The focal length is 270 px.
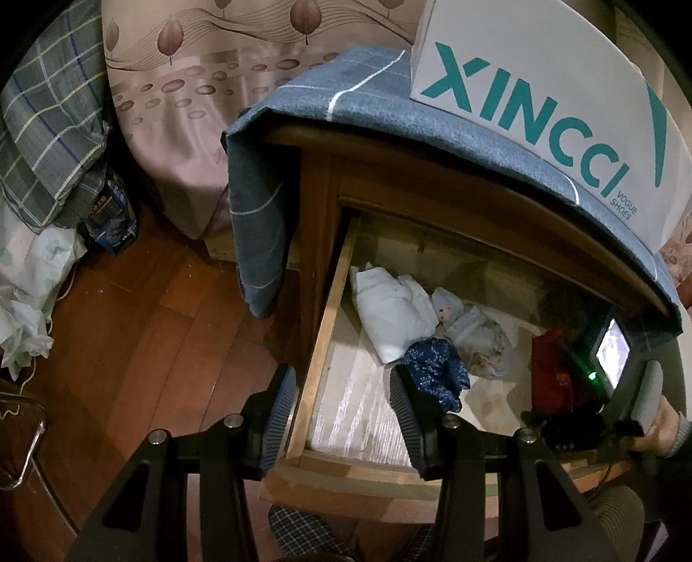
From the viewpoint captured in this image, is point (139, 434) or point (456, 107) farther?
point (139, 434)

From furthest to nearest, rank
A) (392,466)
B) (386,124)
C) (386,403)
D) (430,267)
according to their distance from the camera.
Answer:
(430,267)
(386,403)
(392,466)
(386,124)

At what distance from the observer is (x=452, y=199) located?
0.538 ft

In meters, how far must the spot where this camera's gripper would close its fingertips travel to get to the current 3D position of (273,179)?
0.132

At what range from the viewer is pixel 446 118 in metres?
0.093

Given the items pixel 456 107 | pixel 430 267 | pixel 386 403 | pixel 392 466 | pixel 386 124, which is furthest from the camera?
pixel 430 267

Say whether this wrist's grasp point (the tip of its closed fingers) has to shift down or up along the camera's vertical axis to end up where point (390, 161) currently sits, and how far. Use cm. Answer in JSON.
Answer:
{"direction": "up", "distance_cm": 10.4}

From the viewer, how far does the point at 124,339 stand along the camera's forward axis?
0.474 m

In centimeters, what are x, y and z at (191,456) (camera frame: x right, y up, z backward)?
(-4.6, -4.9, -6.1)

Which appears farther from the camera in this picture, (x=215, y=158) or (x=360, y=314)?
(x=215, y=158)

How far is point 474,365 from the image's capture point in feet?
0.876

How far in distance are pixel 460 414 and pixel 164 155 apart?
659 millimetres

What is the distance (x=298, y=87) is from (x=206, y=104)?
0.428 metres

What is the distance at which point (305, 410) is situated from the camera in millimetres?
178

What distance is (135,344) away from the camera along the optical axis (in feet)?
1.556

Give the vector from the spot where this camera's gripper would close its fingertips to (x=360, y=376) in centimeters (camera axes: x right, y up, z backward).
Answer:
(1.9, -4.6, -13.2)

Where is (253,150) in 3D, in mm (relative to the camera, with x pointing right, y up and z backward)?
(-50, 83, -127)

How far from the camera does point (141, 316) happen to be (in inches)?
20.01

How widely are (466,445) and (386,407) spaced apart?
201mm

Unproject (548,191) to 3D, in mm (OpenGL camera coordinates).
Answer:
(98, 50, -90)

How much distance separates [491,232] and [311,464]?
216mm

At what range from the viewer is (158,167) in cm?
40.2

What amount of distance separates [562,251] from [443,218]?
11.2 centimetres

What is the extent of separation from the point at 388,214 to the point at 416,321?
0.121m

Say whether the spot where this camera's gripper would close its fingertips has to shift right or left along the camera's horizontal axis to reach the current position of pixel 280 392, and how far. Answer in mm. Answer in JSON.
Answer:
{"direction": "left", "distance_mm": 23}

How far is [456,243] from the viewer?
32.8 centimetres

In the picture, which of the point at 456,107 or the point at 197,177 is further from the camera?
the point at 197,177
